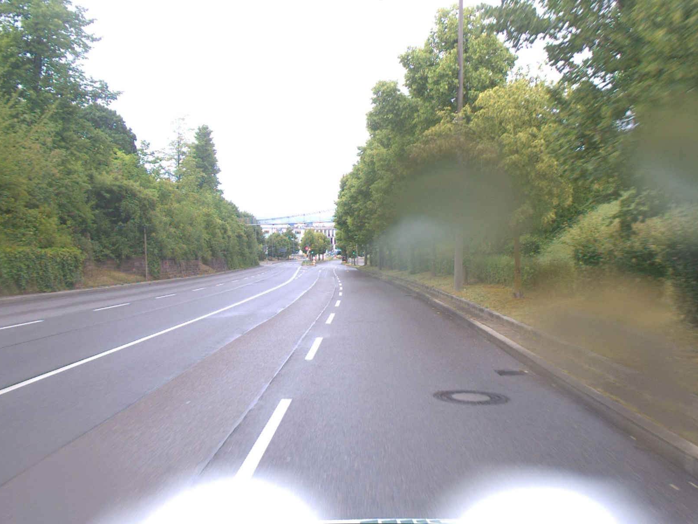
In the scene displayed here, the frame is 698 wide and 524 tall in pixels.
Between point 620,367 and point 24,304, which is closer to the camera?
point 620,367

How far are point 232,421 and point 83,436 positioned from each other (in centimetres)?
129

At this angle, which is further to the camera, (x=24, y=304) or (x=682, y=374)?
(x=24, y=304)

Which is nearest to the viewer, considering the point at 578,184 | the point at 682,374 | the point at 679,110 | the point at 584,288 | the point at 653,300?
the point at 679,110

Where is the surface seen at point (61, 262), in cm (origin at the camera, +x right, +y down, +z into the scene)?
(-1075, 1, 2686)

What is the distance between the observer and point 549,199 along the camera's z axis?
16008 mm

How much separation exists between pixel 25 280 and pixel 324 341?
15.0m

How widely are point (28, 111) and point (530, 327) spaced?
2310cm

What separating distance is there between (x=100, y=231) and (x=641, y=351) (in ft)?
109

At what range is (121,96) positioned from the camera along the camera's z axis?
33.6m

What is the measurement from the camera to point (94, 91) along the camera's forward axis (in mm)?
32766

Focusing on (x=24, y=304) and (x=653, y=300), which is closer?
(x=653, y=300)

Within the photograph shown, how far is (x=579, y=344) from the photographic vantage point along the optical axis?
9859mm

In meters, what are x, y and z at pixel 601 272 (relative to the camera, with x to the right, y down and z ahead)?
(5.10, 0.21, 14.00)

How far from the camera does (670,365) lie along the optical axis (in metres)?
7.50

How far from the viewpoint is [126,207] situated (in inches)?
1515

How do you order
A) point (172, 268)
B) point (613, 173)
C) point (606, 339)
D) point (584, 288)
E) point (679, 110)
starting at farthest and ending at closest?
point (172, 268), point (584, 288), point (606, 339), point (613, 173), point (679, 110)

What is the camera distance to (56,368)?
9729 mm

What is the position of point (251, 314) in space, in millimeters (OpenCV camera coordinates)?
(-2583, 1334, 18889)

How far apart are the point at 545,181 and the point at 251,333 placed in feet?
23.6

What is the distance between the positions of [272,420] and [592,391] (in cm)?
351

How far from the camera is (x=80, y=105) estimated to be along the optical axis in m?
32.6

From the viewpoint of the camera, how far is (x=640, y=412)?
6511 mm
